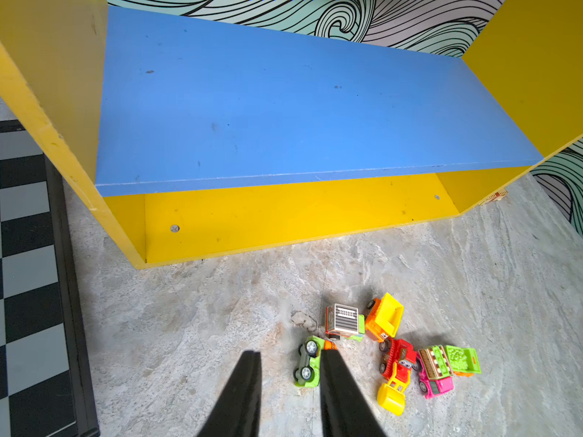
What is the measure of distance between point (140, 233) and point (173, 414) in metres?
0.17

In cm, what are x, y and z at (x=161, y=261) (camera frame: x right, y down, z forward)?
(-14.2, 4.5, 26.7)

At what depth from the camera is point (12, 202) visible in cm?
23.2

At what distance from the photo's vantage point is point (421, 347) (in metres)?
0.31

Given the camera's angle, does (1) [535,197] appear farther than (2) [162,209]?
Yes

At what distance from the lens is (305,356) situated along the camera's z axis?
25.2cm

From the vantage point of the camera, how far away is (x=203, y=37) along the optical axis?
25.3 cm

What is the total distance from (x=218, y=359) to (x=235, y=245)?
0.12 m

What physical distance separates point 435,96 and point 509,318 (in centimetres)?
32.3

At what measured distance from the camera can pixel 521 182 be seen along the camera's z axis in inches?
21.28

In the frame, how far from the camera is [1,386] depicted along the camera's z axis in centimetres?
17.5

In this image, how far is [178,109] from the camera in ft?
0.66

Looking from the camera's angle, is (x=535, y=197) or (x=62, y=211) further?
(x=535, y=197)

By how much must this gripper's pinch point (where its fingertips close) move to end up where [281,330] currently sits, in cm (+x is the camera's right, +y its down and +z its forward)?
(-1.1, 6.8, 18.4)

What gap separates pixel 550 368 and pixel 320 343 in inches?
13.89

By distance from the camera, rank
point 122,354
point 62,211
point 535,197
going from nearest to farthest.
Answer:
1. point 122,354
2. point 62,211
3. point 535,197

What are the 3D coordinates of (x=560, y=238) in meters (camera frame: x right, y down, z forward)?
(0.530, 0.037, 0.485)

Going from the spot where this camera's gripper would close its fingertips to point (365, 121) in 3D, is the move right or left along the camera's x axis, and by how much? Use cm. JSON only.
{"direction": "right", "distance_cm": 7.7}

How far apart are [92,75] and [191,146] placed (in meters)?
0.08

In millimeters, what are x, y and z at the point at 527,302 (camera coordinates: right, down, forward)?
(375, 125, 389)

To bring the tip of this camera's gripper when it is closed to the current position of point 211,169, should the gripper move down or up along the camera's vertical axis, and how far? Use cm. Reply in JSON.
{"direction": "up", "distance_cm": 8.5}

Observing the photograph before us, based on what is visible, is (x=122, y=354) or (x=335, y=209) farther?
(x=335, y=209)

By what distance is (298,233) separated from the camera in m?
0.33

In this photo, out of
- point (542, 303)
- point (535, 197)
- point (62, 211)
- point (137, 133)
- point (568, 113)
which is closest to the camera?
point (137, 133)

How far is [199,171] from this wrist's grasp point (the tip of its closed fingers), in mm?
135

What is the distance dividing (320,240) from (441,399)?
0.23 meters

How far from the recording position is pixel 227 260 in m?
0.30
